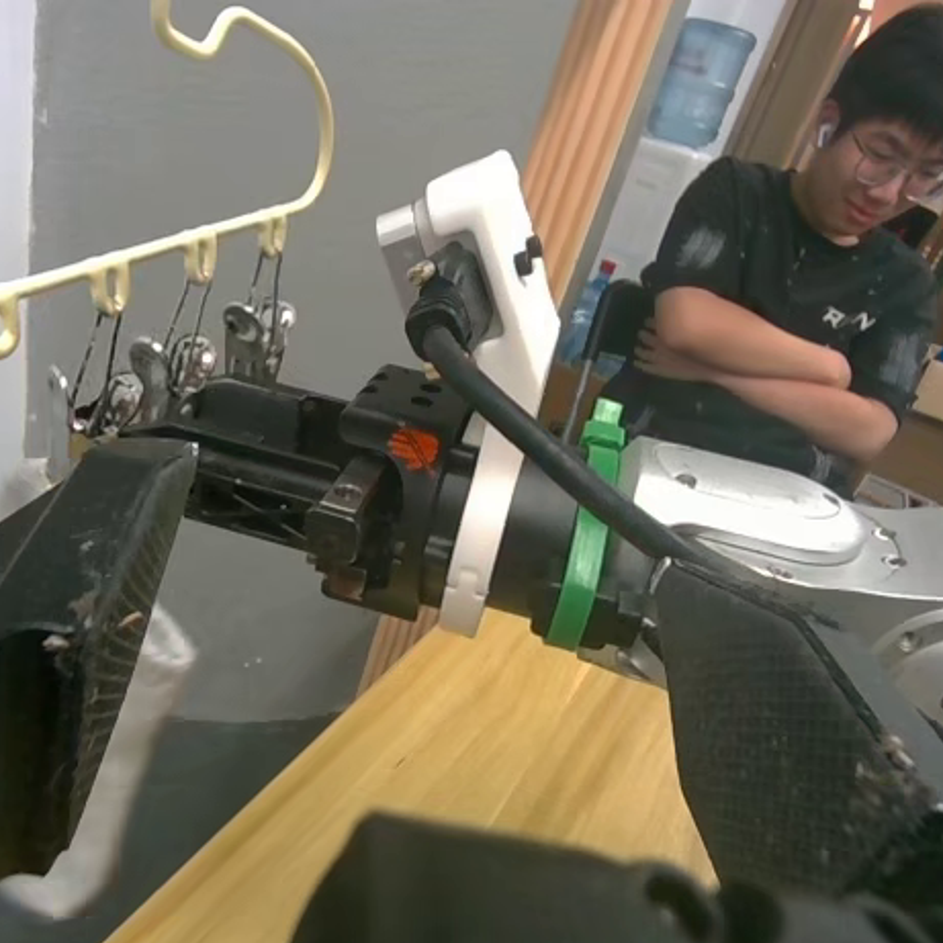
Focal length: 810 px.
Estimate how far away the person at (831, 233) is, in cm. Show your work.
True size: about 33.2 cm
Edge pixels: (685, 188), (926, 262)
Size in pixels = sqrt((926 - 685)^2 + (262 - 188)^2) = 252 px
Depth = focal length * true size / size in pixels = 810 * 33.2 / 252 = 106.7 cm
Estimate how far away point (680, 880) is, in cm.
4.4
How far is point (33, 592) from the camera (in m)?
0.06
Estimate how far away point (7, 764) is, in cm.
6.3
